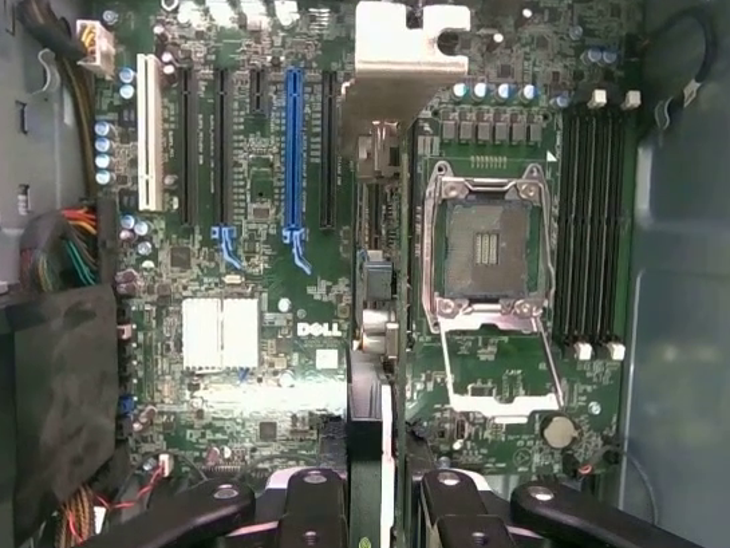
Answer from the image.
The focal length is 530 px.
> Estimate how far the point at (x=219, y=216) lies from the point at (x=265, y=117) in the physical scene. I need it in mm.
Close to 64 mm.
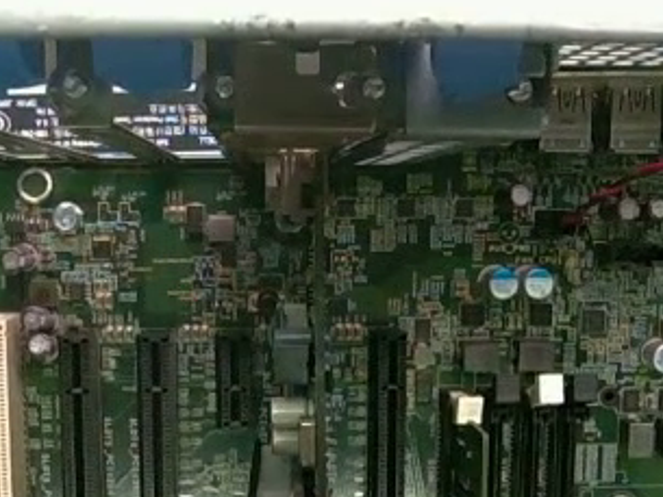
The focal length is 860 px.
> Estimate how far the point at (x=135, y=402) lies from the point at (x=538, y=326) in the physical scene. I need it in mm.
Close to 111 mm.
